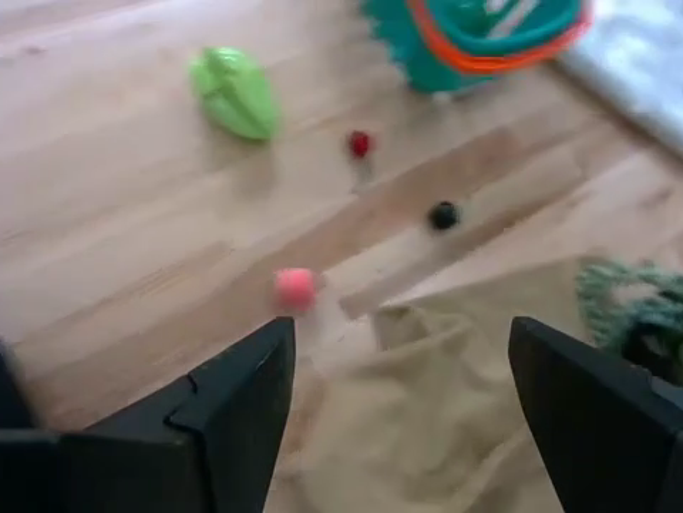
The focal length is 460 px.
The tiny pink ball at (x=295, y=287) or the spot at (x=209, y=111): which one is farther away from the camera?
The spot at (x=209, y=111)
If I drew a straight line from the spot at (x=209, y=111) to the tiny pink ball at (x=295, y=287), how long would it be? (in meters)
Approx. 0.161 m
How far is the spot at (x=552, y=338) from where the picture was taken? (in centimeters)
Approx. 9.0 cm
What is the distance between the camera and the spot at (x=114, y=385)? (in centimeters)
Approx. 30.6 cm
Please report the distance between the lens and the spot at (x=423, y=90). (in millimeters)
Approx. 417 mm
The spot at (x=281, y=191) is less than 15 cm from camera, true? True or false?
False
